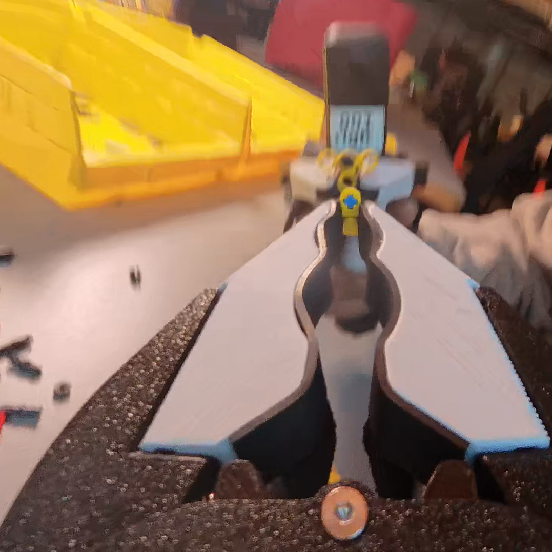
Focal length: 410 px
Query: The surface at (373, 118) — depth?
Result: 282 millimetres
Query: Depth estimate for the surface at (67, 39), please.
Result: 563 millimetres
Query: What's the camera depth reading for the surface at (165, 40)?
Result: 686 millimetres
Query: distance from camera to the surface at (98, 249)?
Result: 345 millimetres
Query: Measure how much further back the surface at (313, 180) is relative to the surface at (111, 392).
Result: 95 millimetres
